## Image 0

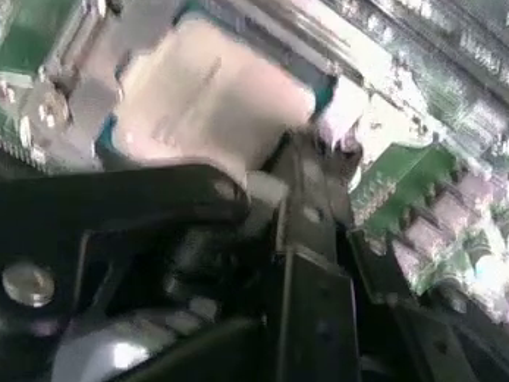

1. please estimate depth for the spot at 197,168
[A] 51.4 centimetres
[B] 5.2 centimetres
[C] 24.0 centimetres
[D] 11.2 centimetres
[D] 11.2 centimetres
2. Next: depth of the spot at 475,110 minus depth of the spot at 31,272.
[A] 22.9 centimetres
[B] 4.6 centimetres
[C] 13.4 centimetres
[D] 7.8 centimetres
[D] 7.8 centimetres
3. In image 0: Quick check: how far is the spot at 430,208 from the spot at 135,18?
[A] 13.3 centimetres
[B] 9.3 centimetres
[B] 9.3 centimetres
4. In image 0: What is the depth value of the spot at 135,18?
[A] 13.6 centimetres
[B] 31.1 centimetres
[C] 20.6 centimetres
[A] 13.6 centimetres
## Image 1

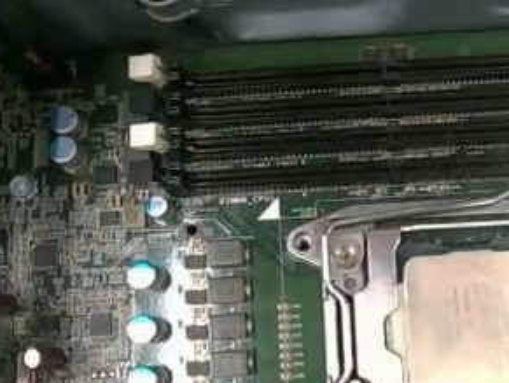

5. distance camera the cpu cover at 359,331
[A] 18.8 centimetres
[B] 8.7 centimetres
[A] 18.8 centimetres
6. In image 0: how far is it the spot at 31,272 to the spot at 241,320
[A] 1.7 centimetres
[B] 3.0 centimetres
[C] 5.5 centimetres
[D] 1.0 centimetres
[B] 3.0 centimetres
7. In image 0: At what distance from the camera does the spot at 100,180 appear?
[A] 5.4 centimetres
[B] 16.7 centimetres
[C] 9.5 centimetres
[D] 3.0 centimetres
[C] 9.5 centimetres
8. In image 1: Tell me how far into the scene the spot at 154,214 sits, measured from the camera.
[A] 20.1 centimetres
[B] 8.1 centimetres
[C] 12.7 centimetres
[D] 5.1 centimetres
[A] 20.1 centimetres
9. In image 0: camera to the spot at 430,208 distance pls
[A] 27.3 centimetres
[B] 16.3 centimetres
[B] 16.3 centimetres
